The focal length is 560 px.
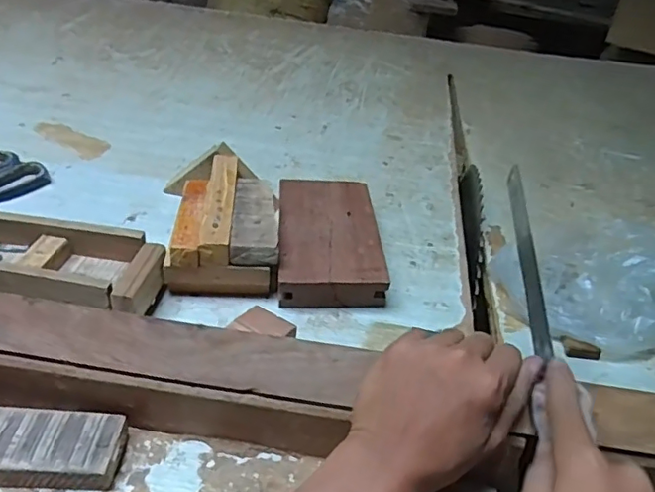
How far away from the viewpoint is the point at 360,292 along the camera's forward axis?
0.467 metres

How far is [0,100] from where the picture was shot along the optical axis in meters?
0.732

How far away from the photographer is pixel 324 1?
5.398ft

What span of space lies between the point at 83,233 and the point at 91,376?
0.161 meters

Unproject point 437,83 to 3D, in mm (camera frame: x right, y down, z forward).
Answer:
(185, -272, 944)

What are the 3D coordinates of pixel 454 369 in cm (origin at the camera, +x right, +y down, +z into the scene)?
(6.9, 6.7, 30.6)

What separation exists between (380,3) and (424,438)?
1.487 metres

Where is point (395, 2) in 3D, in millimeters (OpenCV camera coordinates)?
(191, -679, 1572)

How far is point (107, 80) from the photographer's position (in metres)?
0.825

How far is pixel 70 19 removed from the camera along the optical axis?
1.008m

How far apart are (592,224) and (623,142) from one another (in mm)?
273

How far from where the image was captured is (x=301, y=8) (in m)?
1.537

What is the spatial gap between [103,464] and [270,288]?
198mm

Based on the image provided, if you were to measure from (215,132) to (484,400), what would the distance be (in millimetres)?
539

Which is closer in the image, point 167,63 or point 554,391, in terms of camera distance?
point 554,391

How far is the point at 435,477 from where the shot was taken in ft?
0.966

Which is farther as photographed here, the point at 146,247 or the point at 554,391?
the point at 146,247

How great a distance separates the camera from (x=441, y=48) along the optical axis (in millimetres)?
1098

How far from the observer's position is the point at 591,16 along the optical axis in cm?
166.9

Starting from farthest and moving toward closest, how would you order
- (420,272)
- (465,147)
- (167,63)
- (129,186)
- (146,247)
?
(167,63)
(465,147)
(129,186)
(420,272)
(146,247)

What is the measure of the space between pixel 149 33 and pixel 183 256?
71.9 cm

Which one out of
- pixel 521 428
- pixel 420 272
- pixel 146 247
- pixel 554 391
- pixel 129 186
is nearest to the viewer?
pixel 554 391
